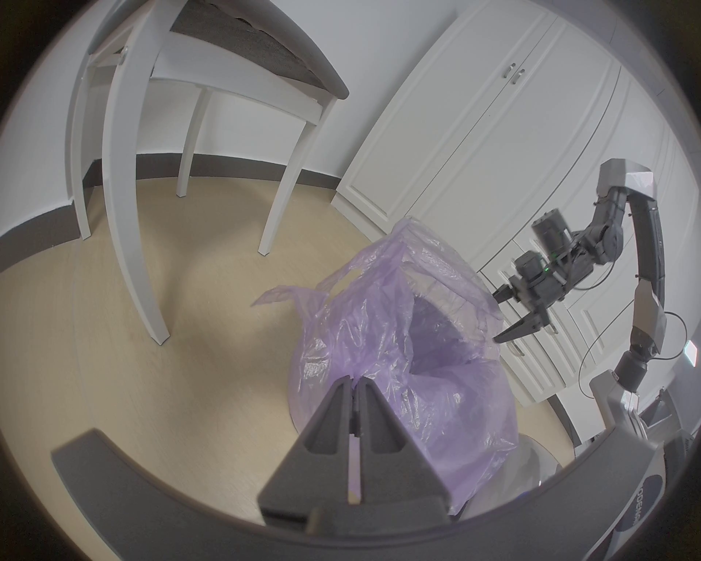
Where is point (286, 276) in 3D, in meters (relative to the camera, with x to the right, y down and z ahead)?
(-0.171, -0.015, 0.492)

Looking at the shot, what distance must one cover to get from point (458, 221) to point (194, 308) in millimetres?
889

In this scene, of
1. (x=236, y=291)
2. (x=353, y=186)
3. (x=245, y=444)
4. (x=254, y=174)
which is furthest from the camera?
(x=353, y=186)

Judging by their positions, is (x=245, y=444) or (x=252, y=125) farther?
(x=252, y=125)

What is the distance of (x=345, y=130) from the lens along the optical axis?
90.4cm

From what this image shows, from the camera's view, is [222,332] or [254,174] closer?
[222,332]

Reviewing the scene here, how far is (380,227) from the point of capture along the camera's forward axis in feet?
2.91

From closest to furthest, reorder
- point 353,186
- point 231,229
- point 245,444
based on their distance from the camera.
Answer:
1. point 245,444
2. point 231,229
3. point 353,186

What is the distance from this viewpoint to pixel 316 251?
642mm

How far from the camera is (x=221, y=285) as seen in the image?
1.204 feet

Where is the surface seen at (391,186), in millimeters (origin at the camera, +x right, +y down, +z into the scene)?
(189, -434, 801)

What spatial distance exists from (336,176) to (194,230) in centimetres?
100.2

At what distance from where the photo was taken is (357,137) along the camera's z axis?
1003 mm

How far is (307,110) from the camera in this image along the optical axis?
0.24m

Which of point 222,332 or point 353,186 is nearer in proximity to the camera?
point 222,332

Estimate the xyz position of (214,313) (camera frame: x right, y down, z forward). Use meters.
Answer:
(-0.266, 0.061, 0.321)

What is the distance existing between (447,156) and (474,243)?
0.37 metres

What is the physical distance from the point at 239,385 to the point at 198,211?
0.51 m

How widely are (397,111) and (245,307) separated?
983 millimetres

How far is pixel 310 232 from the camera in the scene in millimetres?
704

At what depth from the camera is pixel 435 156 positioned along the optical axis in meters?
0.66

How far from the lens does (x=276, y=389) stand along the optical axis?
296 mm

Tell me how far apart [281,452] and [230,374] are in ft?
0.50
